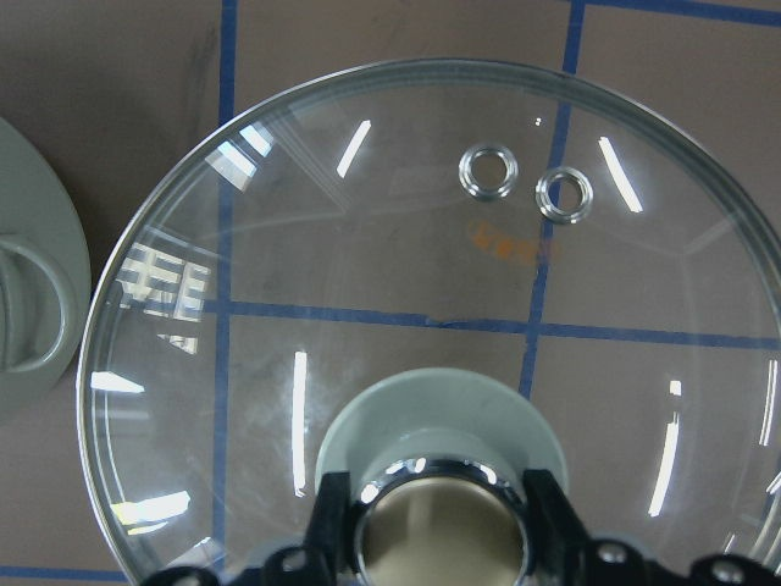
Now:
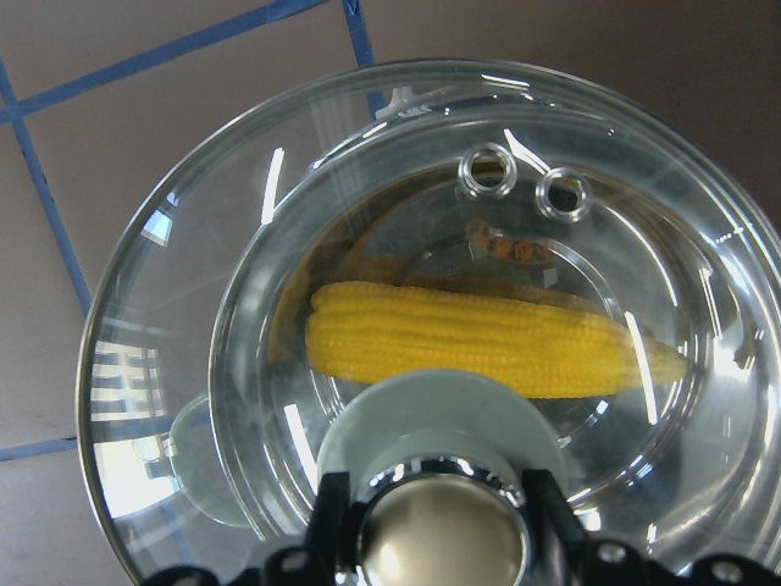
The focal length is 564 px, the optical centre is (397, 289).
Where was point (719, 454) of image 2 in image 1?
out of view
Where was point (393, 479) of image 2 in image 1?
moved
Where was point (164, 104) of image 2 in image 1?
out of view
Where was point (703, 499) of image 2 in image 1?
out of view
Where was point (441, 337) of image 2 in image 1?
out of view
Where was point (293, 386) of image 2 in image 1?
out of view
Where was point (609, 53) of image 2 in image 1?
[60, 69]
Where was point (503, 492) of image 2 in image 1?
moved
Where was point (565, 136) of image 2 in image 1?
out of view
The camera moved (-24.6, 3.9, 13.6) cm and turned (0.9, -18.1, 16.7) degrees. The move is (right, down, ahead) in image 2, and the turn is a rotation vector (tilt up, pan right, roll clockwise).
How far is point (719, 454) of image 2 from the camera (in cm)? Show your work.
Match in image 1: out of view, so can't triangulate
Estimated depth ≈ 21.1 cm
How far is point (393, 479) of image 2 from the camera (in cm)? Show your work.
Match in image 1: it moved, so can't triangulate
Estimated depth ≈ 13.2 cm
